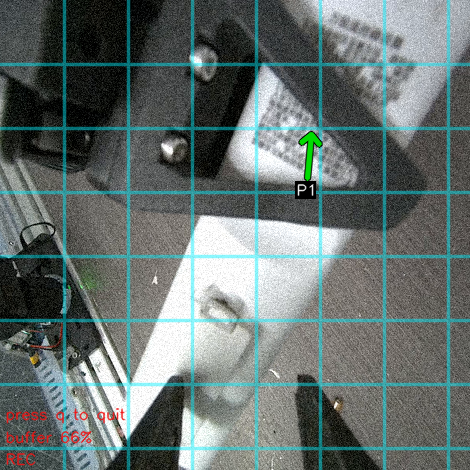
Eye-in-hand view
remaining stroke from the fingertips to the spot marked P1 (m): 0.018
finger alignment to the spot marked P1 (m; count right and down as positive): [0.021, -0.079]
